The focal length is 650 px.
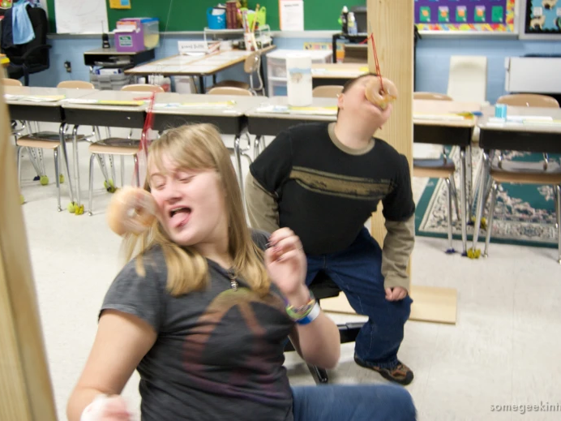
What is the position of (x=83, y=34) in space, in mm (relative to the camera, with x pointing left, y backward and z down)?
(2353, -7805, -2097)

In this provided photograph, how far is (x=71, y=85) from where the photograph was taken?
506 centimetres

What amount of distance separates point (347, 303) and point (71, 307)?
126 cm

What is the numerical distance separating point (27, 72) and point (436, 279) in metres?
5.92

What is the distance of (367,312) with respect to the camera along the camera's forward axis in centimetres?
231

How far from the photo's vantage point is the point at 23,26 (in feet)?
24.6

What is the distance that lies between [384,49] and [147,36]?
18.3 feet

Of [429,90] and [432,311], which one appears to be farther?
[429,90]

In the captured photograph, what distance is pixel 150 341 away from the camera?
1113 millimetres

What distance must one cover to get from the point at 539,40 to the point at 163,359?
19.6 ft

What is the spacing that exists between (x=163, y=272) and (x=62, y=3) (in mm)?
7533

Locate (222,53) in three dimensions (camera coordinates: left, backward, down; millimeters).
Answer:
(597, -6742, -1620)

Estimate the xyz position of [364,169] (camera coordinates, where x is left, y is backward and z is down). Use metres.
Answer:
(-0.27, -2.09, -0.13)

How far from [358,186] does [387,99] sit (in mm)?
289

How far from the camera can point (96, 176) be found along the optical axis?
4.97 m

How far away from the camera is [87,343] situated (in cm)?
271

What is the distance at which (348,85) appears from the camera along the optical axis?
2141 millimetres

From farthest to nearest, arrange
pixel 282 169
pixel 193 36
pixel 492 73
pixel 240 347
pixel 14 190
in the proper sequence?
pixel 193 36, pixel 492 73, pixel 282 169, pixel 240 347, pixel 14 190

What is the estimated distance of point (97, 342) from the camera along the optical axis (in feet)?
3.48

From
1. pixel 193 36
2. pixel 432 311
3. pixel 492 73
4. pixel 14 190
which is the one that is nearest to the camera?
pixel 14 190

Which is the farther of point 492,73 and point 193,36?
point 193,36

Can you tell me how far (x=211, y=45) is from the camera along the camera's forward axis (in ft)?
22.6

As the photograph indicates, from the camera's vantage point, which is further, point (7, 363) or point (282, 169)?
point (282, 169)
